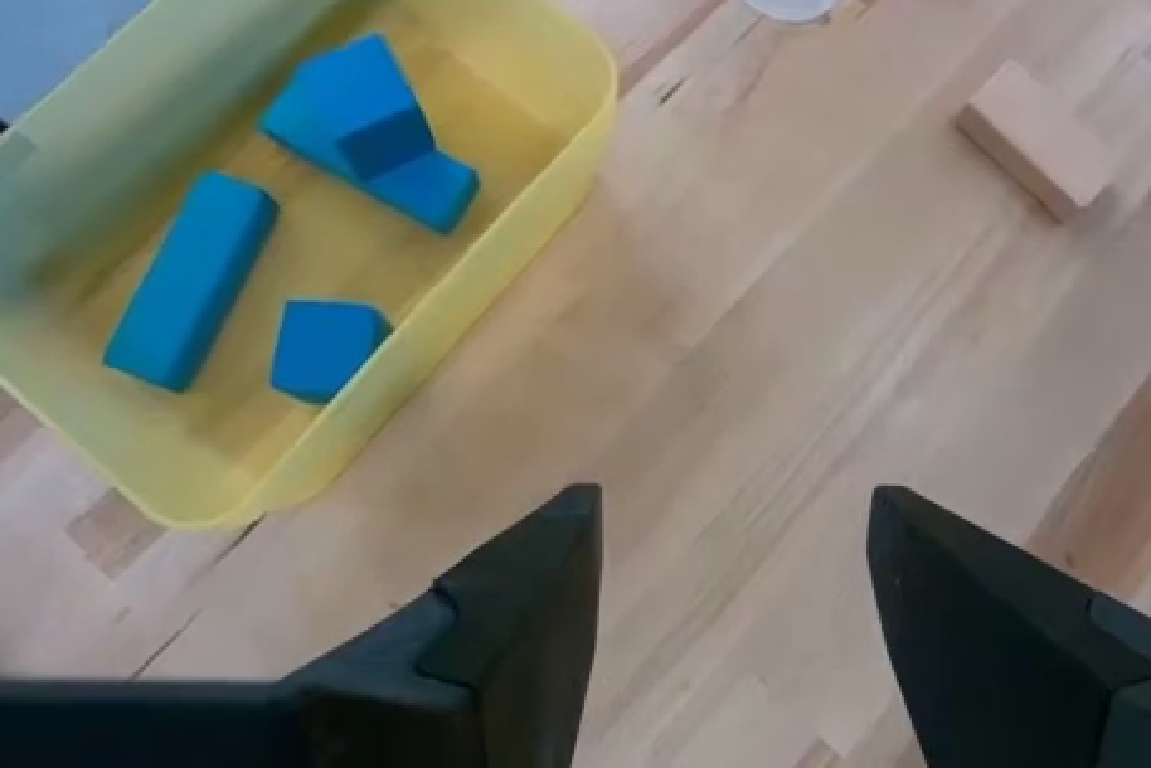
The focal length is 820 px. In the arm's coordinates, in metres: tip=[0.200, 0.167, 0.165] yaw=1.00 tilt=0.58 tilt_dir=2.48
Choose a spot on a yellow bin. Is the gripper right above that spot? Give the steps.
Yellow bin: pixel (18, 260)
Going straight down, the gripper lands at: (676, 556)
Offset right in the image ≈ -0.212 m
Offset up in the image ≈ 0.091 m
Image right, in the arm's axes = (cos(yaw), sin(yaw)) = (cos(1.00), sin(1.00)) = (0.540, 0.841)
Image up, in the arm's axes = (-sin(yaw), cos(yaw)) = (-0.841, 0.540)
Move = offset right × image right + offset up × image up = -0.212 × (0.540, 0.841) + 0.091 × (-0.841, 0.540) = (-0.191, -0.129) m
New position = tip + move = (0.200, 0.167) + (-0.191, -0.129) = (0.009, 0.038) m
Distance to move = √((-0.191)² + (-0.129)²) = 0.230 m
Lined up (within 0.02 m)? 0.230 ≥ 0.02, so no
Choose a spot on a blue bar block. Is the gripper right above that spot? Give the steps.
Blue bar block: pixel (170, 328)
Going straight down, the gripper lands at: (676, 556)
Offset right in the image ≈ -0.169 m
Offset up in the image ≈ 0.073 m
Image right, in the arm's axes = (cos(yaw), sin(yaw)) = (cos(1.00), sin(1.00)) = (0.540, 0.841)
Image up, in the arm's axes = (-sin(yaw), cos(yaw)) = (-0.841, 0.540)
Move = offset right × image right + offset up × image up = -0.169 × (0.540, 0.841) + 0.073 × (-0.841, 0.540) = (-0.153, -0.103) m
New position = tip + move = (0.200, 0.167) + (-0.153, -0.103) = (0.047, 0.064) m
Distance to move = √((-0.153)² + (-0.103)²) = 0.184 m
Lined up (within 0.02 m)? 0.184 ≥ 0.02, so no
